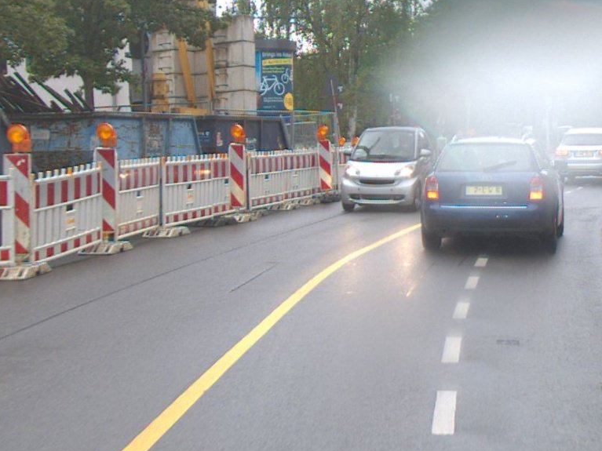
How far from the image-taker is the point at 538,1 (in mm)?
76056

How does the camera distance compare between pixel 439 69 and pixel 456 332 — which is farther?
pixel 439 69

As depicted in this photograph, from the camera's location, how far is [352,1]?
54398mm

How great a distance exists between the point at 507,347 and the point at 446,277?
4136mm

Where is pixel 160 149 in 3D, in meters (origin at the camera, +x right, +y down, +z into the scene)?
(-2.23, -1.16, 20.39)

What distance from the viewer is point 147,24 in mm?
26846

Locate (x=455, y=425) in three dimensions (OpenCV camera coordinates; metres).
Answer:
(0.81, 1.00, 6.68)

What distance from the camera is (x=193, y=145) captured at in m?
21.8

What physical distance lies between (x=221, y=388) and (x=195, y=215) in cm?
1223

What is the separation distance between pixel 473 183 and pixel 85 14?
539 inches

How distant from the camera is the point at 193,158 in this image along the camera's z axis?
21.7 meters

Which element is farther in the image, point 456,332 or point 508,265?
point 508,265

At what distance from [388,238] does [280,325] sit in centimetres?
775

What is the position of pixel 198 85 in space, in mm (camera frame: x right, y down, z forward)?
(-2658, -3477, 33282)

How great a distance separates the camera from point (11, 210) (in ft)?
44.7

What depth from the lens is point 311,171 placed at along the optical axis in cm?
2665

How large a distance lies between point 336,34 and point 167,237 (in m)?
36.7

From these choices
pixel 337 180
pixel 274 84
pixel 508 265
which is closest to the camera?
pixel 508 265

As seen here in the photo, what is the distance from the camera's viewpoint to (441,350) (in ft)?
29.5

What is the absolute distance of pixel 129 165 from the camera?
16.9m

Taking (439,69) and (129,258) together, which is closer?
(129,258)

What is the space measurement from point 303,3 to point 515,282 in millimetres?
45089

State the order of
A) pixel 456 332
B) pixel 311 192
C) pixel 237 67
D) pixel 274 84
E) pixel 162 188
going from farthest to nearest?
pixel 274 84 > pixel 237 67 > pixel 311 192 > pixel 162 188 > pixel 456 332
